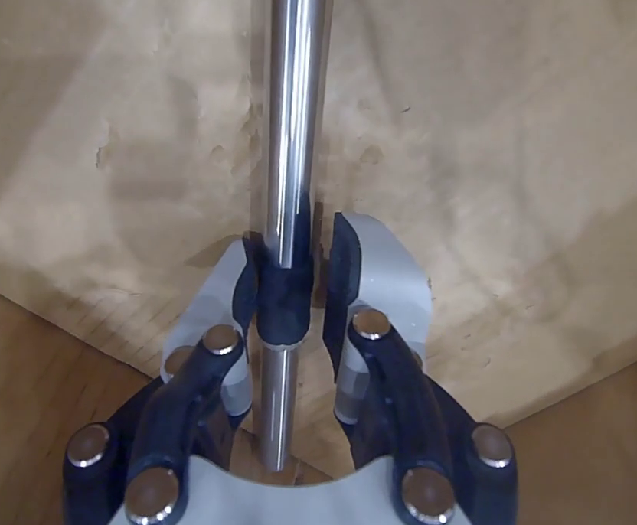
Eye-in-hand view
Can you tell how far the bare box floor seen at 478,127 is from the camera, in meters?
About 0.113m.
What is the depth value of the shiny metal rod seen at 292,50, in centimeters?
About 8.1cm.
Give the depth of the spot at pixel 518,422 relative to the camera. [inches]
About 7.8in.
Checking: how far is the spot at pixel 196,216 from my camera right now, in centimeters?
About 12.4cm.
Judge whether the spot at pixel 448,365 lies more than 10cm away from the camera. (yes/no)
Yes.
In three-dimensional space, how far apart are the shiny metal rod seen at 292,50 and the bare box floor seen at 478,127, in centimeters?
About 6.5cm.
